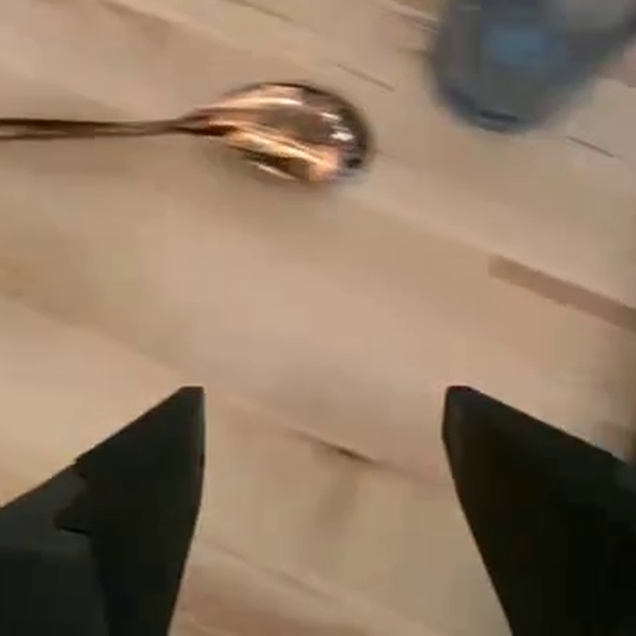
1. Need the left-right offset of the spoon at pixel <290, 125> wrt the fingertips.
0.5cm left or so.
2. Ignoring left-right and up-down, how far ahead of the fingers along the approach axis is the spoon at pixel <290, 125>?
Roughly 15.0cm ahead of the tips.
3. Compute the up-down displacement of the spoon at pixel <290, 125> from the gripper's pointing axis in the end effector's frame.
Should be 4.5cm up.
